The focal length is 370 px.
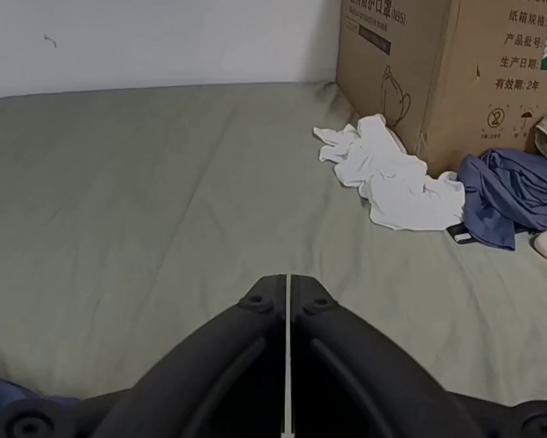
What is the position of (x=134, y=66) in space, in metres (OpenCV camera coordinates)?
(-0.443, -0.456, 1.034)

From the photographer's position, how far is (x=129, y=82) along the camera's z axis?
1.065m

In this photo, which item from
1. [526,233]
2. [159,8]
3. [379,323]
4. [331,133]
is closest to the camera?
[379,323]

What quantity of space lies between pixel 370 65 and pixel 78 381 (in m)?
0.849

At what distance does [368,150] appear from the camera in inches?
26.88

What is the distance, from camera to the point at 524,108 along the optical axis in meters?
0.578

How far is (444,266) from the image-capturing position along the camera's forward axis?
1.643 feet

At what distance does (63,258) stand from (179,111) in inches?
21.25

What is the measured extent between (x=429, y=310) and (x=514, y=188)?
13.10 inches

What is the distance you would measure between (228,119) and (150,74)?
1.284 ft

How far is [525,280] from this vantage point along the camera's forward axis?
46.3 centimetres

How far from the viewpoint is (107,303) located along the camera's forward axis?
0.442 metres

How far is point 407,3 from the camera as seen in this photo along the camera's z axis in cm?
57.8

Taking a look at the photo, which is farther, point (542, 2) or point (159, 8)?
point (159, 8)

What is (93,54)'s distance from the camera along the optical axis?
0.991 metres

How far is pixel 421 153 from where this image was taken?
0.634 meters

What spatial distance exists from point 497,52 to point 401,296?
42.9 cm

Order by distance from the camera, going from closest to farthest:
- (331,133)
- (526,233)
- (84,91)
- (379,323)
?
(379,323) < (526,233) < (331,133) < (84,91)

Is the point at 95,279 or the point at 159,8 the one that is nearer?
the point at 95,279

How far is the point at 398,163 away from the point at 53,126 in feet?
2.697

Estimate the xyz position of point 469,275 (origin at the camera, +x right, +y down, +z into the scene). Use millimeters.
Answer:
(275, 93, 482)

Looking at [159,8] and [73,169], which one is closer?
[73,169]

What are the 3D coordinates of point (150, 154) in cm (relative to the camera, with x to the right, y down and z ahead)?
(-25.5, -12.6, 73.1)
